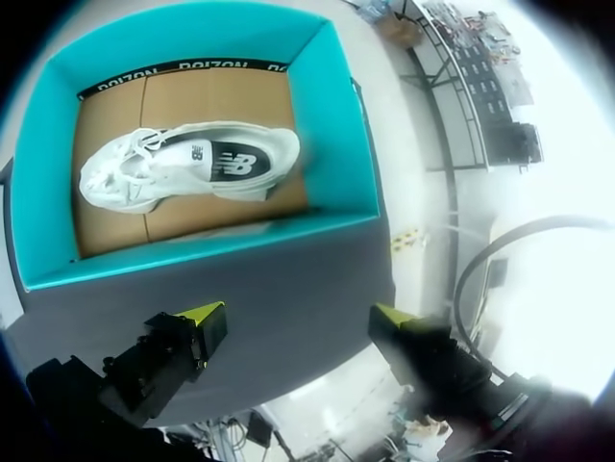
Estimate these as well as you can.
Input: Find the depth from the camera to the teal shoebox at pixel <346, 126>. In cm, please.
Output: 21.1 cm
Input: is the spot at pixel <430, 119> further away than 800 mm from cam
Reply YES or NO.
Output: YES
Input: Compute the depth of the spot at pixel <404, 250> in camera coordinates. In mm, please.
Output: 1697 mm
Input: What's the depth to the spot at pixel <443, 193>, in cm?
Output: 201.0 cm
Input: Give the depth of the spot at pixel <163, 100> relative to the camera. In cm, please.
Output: 20.9 cm
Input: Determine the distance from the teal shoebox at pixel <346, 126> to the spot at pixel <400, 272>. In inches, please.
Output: 71.3 in
